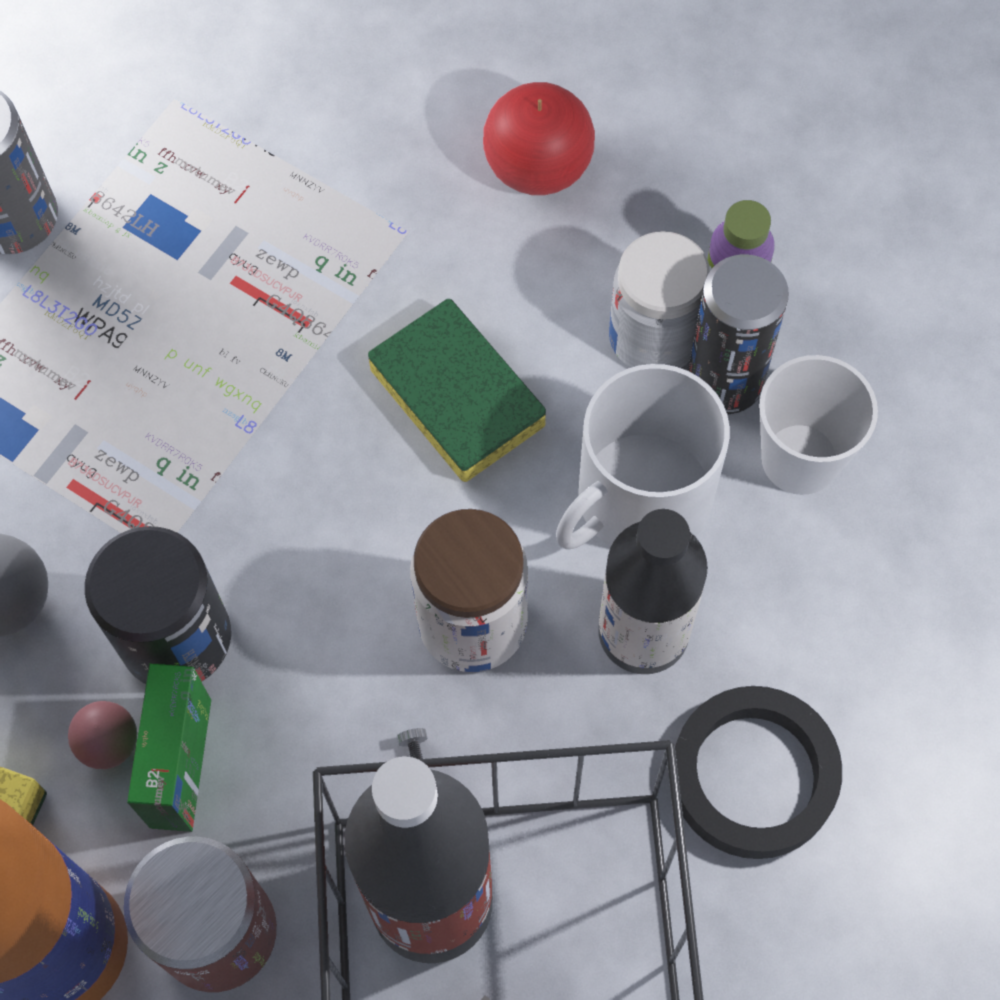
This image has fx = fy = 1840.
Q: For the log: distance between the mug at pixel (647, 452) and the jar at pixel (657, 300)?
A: 0.1 m
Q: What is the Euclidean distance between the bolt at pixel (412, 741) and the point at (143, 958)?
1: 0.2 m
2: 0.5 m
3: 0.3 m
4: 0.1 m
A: 1
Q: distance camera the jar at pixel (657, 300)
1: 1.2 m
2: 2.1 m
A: 1
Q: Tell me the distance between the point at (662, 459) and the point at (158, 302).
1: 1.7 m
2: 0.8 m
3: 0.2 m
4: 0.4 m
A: 4
